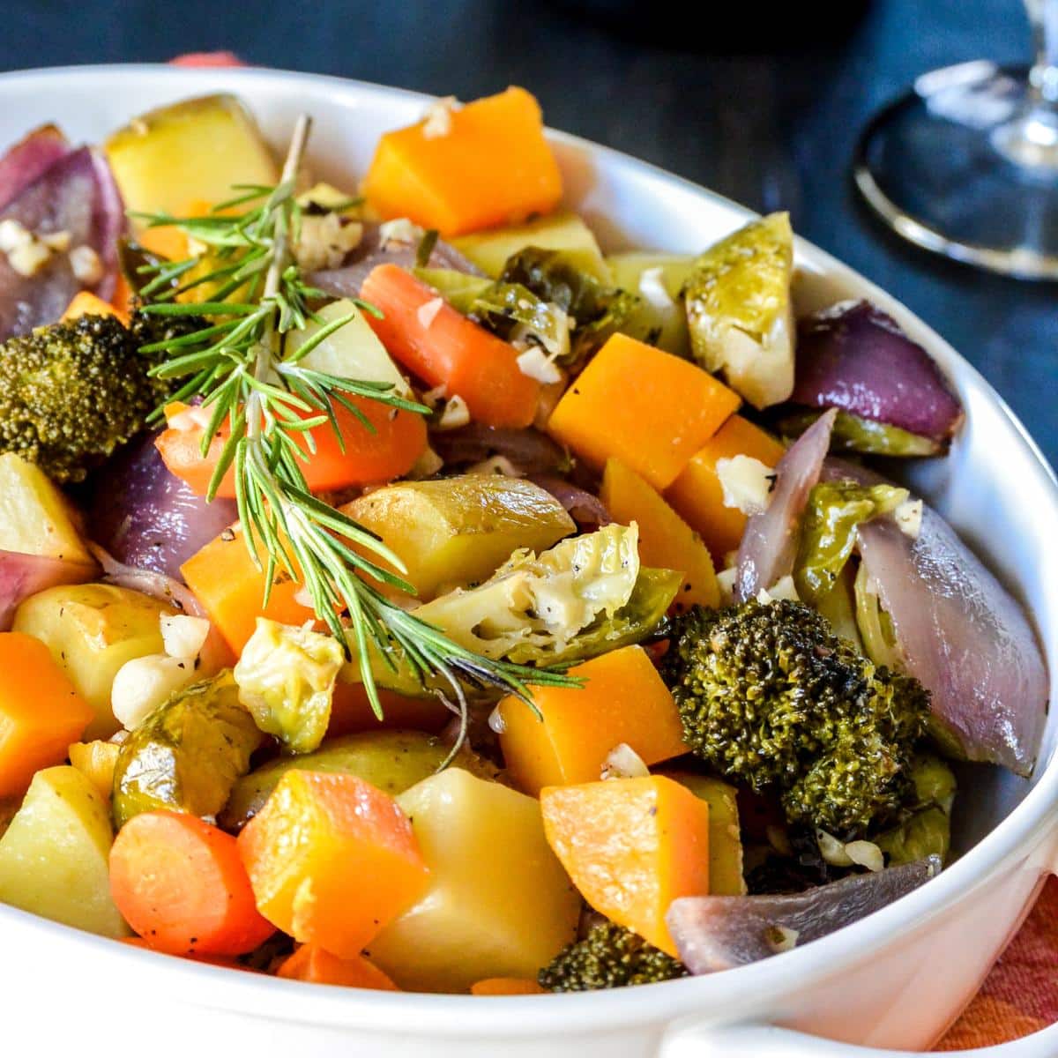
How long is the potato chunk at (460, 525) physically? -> Around 3.5 cm
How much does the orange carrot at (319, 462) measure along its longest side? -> Around 4.4 cm
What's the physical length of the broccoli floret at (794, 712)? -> Around 4.5 cm
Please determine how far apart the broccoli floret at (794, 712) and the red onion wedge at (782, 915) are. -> Around 3.4 cm
